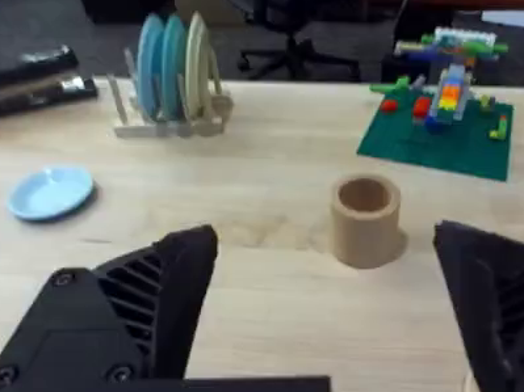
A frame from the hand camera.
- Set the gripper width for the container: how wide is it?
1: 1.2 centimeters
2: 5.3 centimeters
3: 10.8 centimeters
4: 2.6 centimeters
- 2: 5.3 centimeters
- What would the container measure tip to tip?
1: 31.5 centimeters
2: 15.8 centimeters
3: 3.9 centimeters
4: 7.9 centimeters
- 4: 7.9 centimeters
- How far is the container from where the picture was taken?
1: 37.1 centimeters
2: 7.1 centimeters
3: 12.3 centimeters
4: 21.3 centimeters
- 1: 37.1 centimeters
